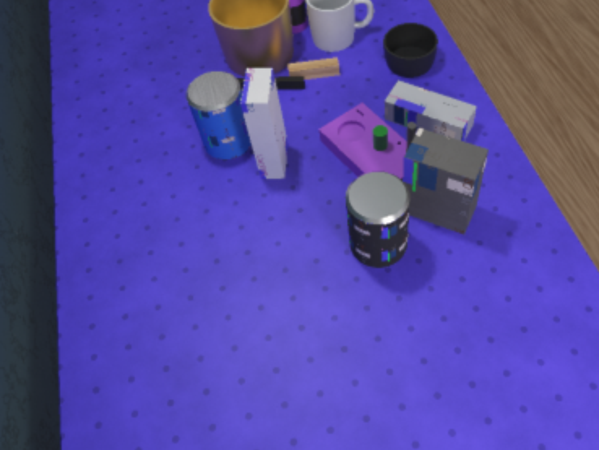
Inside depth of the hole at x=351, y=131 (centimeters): 0.7
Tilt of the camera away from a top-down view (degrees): 33
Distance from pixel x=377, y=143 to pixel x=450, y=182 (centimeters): 15.0
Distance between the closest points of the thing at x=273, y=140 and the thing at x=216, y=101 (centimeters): 1.9
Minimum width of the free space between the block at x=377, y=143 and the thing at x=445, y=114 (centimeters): 1.8
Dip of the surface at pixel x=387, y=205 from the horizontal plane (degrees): 0
